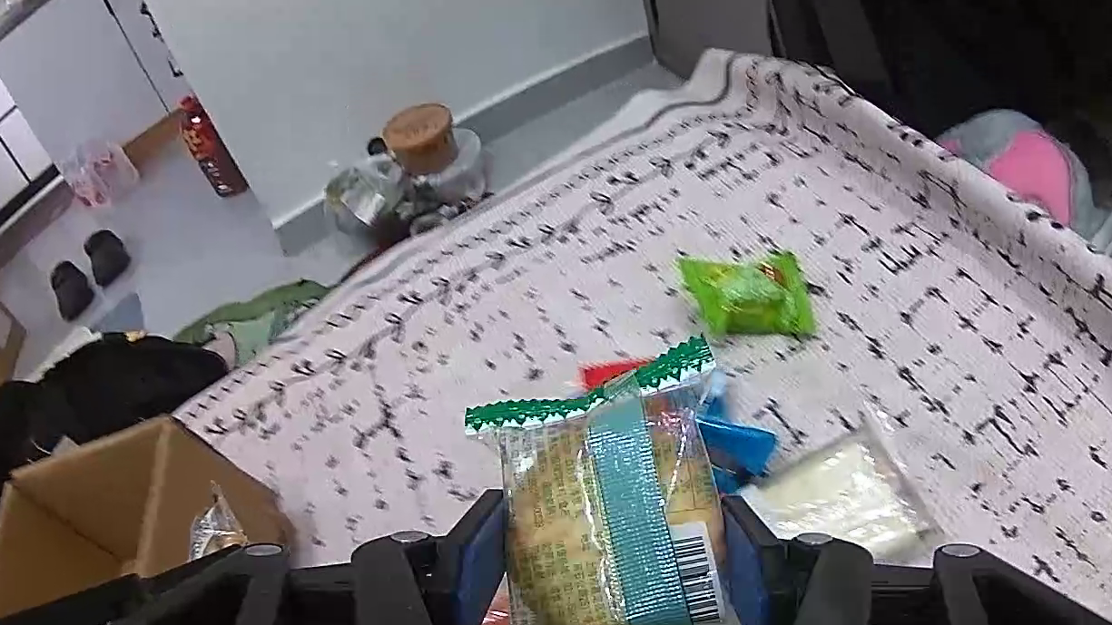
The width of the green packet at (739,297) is 1.2 in.
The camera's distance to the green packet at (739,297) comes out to 11.6 in.
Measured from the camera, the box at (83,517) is 11.0 in away.
